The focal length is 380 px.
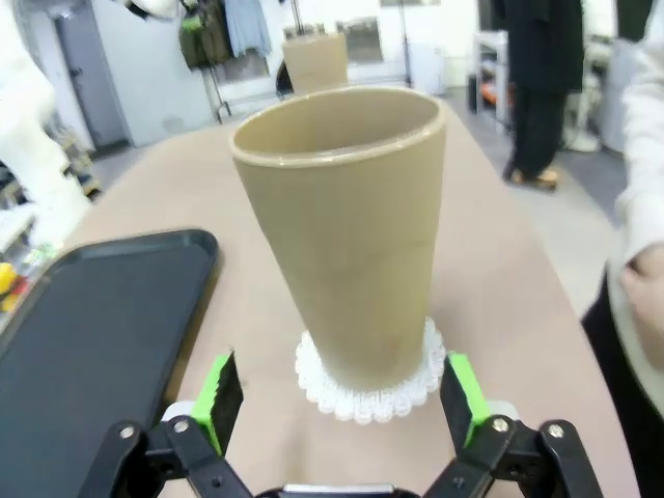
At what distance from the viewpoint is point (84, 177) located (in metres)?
2.890

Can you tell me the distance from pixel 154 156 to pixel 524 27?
1715 mm

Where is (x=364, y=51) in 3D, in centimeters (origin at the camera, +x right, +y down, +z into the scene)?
(29.5, -210.4, 335.4)

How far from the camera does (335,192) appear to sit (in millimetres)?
117

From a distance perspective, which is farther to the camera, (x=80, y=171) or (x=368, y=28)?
(x=368, y=28)

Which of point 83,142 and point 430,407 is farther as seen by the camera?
point 83,142

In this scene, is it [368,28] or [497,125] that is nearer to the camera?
[497,125]

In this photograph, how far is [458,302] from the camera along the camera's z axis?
26.1 centimetres

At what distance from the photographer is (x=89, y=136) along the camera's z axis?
4132 mm

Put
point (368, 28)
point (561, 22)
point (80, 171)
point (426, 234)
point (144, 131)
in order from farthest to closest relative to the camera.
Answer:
point (144, 131) → point (368, 28) → point (80, 171) → point (561, 22) → point (426, 234)

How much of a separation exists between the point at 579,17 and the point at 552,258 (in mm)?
1161

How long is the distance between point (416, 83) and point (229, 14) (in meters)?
1.951

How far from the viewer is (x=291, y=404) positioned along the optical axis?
220 mm

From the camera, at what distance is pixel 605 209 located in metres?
1.639

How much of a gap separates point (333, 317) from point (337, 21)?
12.500 feet

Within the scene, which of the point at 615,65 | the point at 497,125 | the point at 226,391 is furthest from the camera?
the point at 497,125

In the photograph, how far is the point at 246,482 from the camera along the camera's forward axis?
183mm

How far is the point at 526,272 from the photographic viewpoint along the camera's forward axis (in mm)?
272

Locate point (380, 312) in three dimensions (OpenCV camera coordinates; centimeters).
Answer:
(1.9, 2.2, 16.0)

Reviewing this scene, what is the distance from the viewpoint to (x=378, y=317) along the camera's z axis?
0.163 m

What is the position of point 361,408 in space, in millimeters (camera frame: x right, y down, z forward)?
(16, 86, 211)

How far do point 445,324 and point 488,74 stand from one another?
3.132 m

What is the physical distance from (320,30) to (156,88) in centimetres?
185.8
